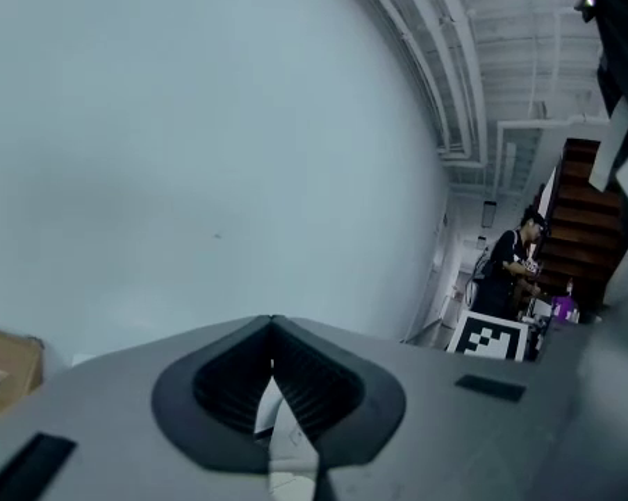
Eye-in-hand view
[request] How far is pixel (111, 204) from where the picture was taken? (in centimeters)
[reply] 31.6 centimeters.
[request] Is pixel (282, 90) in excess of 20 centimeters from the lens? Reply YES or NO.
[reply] YES.
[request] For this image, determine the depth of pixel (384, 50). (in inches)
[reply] 40.4 inches.
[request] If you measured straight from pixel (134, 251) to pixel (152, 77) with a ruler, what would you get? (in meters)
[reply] 0.432 meters.
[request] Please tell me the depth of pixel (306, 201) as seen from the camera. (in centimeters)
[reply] 76.1 centimeters.
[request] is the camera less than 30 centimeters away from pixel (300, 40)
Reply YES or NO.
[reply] NO.
